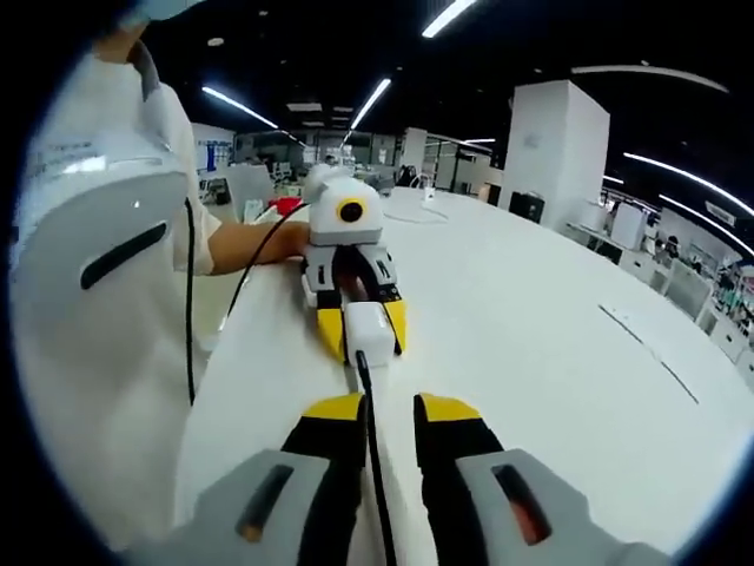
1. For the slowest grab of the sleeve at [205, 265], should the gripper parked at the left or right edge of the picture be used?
right
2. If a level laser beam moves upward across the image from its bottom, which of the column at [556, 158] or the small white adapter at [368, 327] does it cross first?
the small white adapter
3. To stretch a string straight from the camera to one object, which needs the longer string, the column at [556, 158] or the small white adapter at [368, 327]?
the column
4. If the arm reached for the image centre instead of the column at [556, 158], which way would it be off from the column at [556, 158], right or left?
left
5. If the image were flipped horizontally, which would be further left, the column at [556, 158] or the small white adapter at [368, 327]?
the column
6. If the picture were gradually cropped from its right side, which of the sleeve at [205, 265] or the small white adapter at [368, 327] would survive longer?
the sleeve
